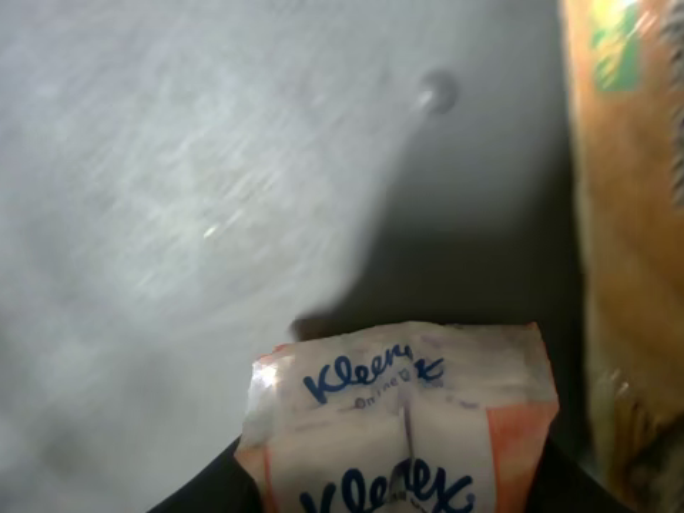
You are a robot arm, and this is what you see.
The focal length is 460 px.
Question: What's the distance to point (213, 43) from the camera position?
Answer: I'd say 7.1 cm.

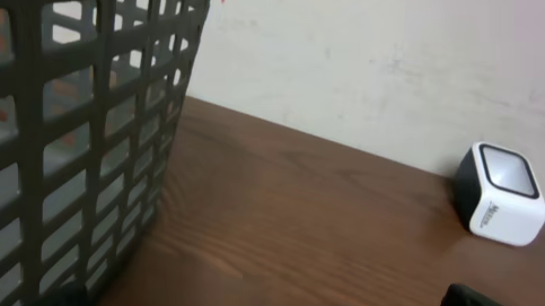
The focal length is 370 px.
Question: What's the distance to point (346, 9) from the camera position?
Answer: I'd say 53.9 cm.

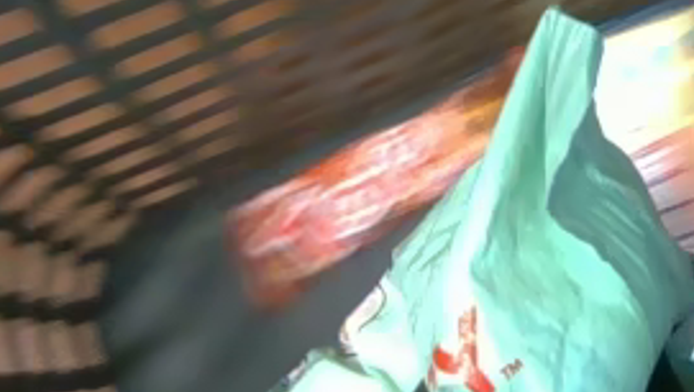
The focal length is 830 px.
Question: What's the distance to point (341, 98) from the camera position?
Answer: I'd say 39.9 cm.

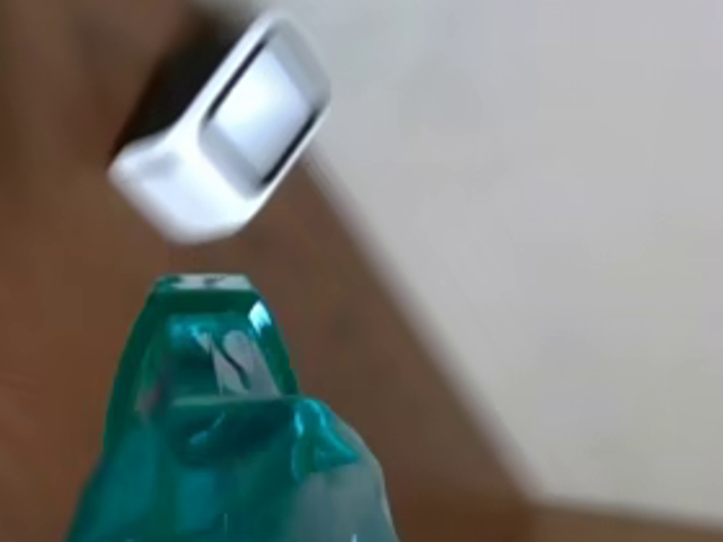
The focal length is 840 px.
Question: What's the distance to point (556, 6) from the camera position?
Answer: I'd say 52.7 cm.

